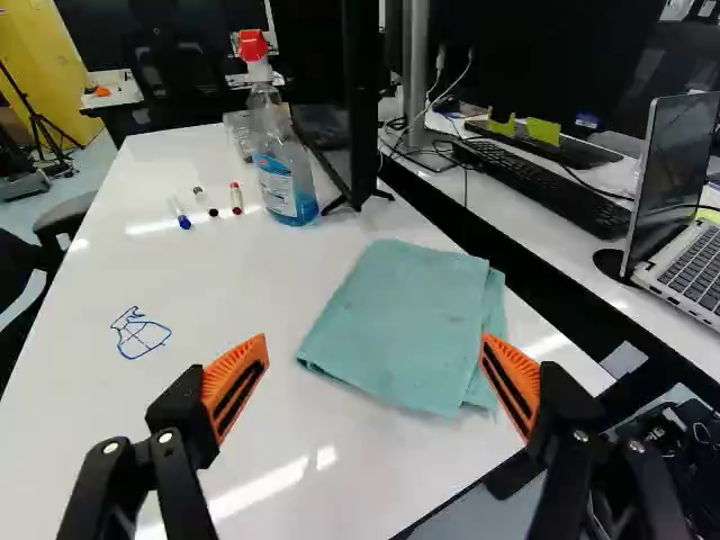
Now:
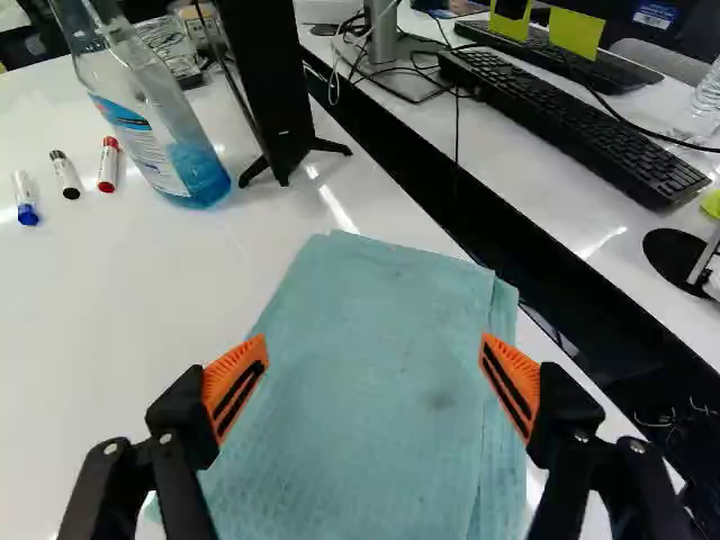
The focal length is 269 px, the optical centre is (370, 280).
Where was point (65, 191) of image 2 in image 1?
[210, 211]
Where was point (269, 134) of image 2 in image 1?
[357, 181]
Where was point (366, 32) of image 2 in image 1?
[403, 127]
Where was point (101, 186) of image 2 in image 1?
[234, 209]
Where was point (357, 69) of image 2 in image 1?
[395, 150]
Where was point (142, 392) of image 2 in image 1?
[276, 314]
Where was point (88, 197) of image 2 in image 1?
[223, 216]
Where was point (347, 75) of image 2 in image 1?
[388, 154]
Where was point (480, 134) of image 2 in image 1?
[482, 191]
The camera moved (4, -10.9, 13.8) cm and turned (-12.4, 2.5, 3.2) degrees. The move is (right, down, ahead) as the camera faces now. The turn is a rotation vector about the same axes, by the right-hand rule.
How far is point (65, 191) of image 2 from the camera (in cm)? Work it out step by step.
Match in image 1: (210, 211)
Lens distortion: too large to triangulate
Depth: about 31.6 cm
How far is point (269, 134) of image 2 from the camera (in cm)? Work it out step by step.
Match in image 1: (357, 181)
Lens distortion: small
With the camera's turn undone = (357, 181) rotated by (12.4, -2.5, -3.2) degrees = (335, 109)
Shift in x = 335 - 269 = 66 px
Pixels from centre = 335 - 370 = -35 px
Depth = (focal length * move right - pixels from centre * move ahead) / shift = (269 * 4 - (-35) * 13.8) / 66 = (1076 - (-483)) / 66 = 1559 / 66 = 23.6 cm
